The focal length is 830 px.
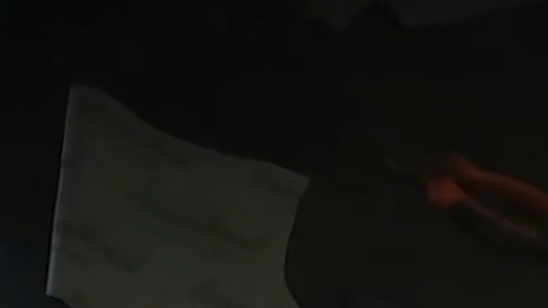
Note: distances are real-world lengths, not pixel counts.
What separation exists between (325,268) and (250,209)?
0.269 ft

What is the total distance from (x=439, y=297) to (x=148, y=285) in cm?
20.9

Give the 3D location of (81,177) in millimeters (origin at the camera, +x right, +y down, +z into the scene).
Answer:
(-150, 18, 655)

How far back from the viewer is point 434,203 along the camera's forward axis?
0.613 metres

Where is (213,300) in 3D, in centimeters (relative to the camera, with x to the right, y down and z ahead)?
(-4.4, 10.6, 60.1)

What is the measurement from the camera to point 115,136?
2.242ft

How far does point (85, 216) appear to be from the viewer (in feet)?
2.090

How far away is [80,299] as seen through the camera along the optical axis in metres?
0.592

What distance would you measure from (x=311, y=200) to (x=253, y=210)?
0.046 m

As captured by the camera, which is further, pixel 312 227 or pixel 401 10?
pixel 401 10

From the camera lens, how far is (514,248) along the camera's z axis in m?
0.588

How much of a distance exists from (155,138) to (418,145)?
258 mm

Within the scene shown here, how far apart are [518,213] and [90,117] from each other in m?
0.346

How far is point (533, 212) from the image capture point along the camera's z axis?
598 millimetres

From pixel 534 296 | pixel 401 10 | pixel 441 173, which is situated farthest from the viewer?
pixel 401 10

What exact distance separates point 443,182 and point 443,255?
60mm

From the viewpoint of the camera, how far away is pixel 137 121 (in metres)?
0.694

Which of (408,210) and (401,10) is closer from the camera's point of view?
(408,210)

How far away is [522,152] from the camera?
0.761 metres

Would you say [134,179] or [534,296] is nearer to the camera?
[534,296]

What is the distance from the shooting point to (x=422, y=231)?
602 millimetres

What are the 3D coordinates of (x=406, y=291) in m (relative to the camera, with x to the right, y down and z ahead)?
(0.092, 0.096, 0.575)

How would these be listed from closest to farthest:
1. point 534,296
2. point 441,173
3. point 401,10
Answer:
point 534,296
point 441,173
point 401,10
